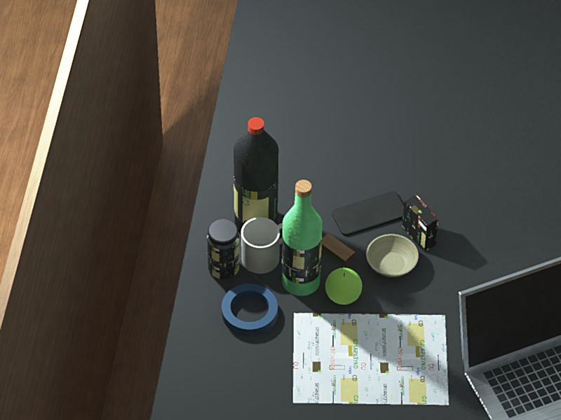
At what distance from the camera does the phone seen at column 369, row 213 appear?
14.5 ft
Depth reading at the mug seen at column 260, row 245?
14.4 ft
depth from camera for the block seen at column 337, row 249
14.3 ft
